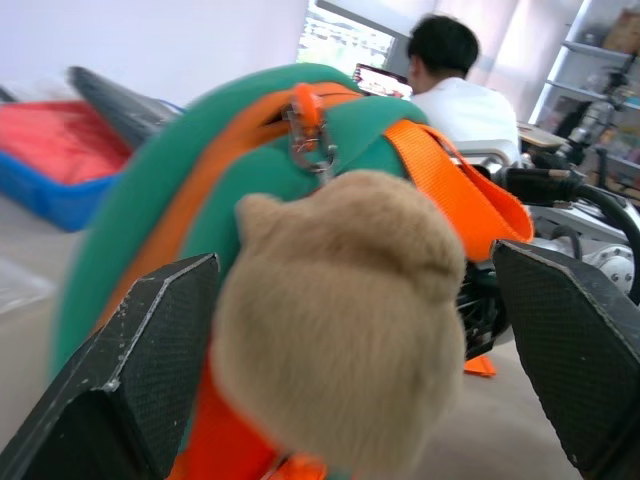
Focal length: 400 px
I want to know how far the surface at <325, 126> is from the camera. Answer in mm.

134

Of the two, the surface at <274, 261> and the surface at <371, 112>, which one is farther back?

surface at <371, 112>

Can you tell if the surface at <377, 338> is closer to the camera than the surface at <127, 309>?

No.

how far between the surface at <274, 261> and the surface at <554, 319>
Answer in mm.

61

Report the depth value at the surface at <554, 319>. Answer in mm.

75

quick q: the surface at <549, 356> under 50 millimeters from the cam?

No.

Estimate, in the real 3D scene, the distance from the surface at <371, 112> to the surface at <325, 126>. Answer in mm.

23

